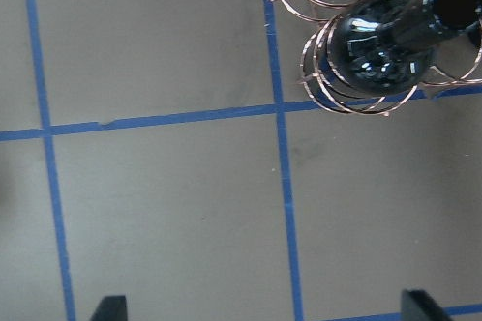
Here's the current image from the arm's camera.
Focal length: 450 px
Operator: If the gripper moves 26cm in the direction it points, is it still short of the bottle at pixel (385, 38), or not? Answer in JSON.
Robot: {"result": false}
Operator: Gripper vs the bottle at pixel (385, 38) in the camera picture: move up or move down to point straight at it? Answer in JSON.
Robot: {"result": "up"}
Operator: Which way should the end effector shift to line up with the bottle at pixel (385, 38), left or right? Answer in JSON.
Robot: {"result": "right"}
